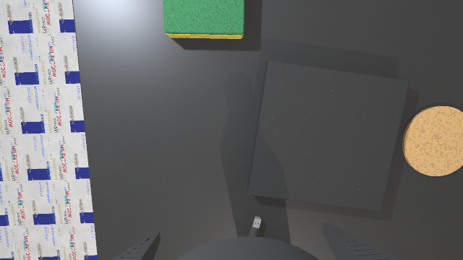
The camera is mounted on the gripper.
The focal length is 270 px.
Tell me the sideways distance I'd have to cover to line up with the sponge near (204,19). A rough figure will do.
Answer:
Around 4 cm left.
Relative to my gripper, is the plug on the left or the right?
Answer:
For the plug, it's right.
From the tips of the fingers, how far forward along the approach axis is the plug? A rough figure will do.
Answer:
About 17 cm, forward only.
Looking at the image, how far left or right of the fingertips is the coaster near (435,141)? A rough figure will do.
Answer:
For the coaster: 25 cm right.
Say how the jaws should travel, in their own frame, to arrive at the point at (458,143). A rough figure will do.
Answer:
Roughly 28 cm right, 2 cm up and 19 cm forward.
